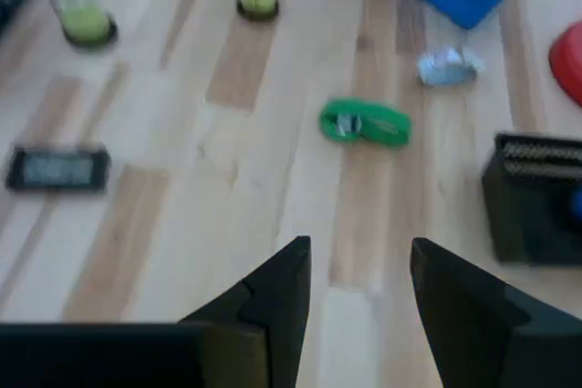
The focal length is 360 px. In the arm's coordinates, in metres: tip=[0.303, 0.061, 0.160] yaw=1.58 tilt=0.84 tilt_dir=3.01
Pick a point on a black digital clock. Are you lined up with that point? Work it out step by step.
Black digital clock: at (45, 170)
Where the gripper would land, going straight down: (304, 323)
Error right in the image ~ -0.201 m
Error up in the image ~ 0.102 m
Image right, in the arm's axes = (cos(yaw), sin(yaw)) = (cos(1.58), sin(1.58)) = (-0.009, 1.000)
Image up, in the arm's axes = (-sin(yaw), cos(yaw)) = (-1.000, -0.009)
Move = error right * image right + error up * image up = -0.201 * (-0.009, 1.000) + 0.102 * (-1.000, -0.009) = (-0.100, -0.202) m
Goal = tip + move = (0.303, 0.061) + (-0.100, -0.202) = (0.203, -0.141) m
Distance to move = sqrt((-0.100)**2 + (-0.202)**2) = 0.225 m
Lined up (within 0.02 m)? 0.225 >= 0.02, so no
